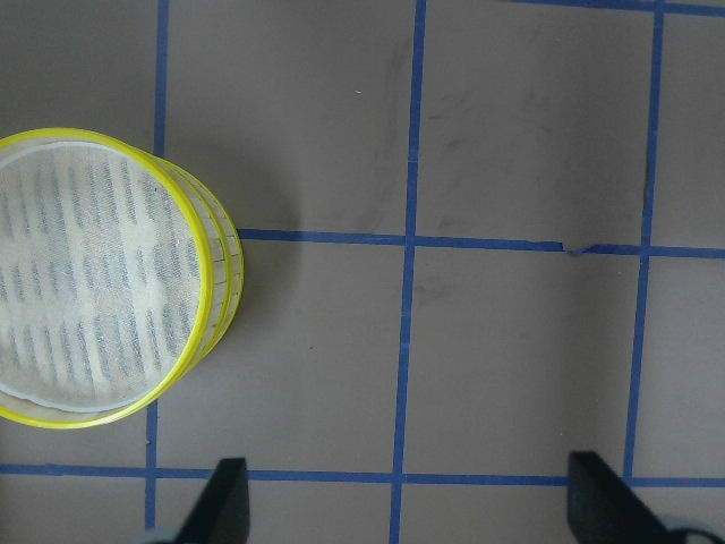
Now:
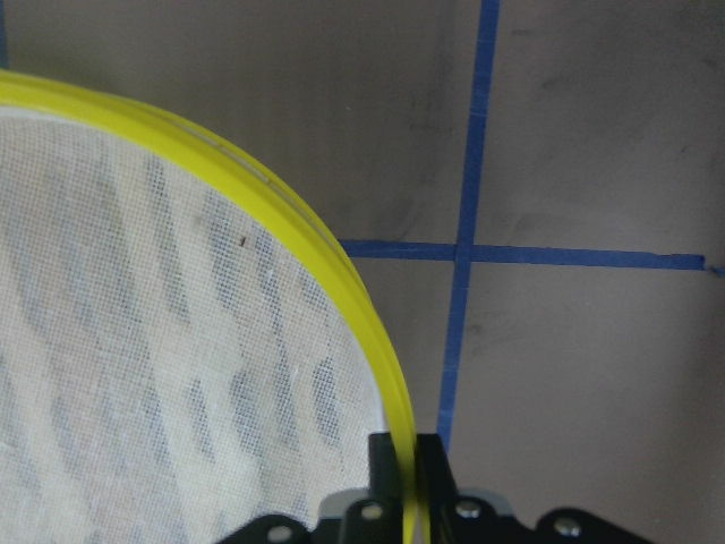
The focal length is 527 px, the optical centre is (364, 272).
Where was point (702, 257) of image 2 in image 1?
[561, 243]
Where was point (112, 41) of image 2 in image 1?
[217, 128]
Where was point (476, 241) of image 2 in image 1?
[416, 234]
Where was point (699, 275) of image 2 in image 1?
[560, 255]
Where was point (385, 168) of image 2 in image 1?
[361, 191]
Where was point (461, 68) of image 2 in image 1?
[401, 137]
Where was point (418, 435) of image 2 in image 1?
on the gripper
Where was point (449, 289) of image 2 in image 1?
[402, 263]
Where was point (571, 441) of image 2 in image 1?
[491, 368]
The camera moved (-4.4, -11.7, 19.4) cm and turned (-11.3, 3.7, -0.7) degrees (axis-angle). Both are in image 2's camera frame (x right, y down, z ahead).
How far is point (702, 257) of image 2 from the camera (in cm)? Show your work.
In image 1: (561, 243)
Lens distortion: small
Without the rotation = (561, 243) rotated by (11.3, -3.7, 0.7) degrees = (529, 140)
Disparity in x = 529 - 702 = -173 px
Pixels from centre = 529 - 364 = 165 px
Depth = (focal length * move right - pixels from centre * move ahead) / disparity = (527 * (-4.4) - 165 * 19.4) / (-173) = (-2318.8 - 3201) / (-173) = -5519.8 / (-173) = 31.9 cm
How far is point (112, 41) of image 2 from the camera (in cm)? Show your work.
In image 1: (217, 128)
Lens distortion: small
Without the rotation = (217, 128) rotated by (11.3, -3.7, 0.7) degrees = (169, 1)
Disparity in x = 169 - 112 = 57 px
Pixels from centre = 169 - 364 = -195 px
Depth = (focal length * move right - pixels from centre * move ahead) / disparity = (527 * (-4.4) - (-195) * 19.4) / 57 = (-2318.8 - (-3783)) / 57 = 1464.2 / 57 = 25.7 cm
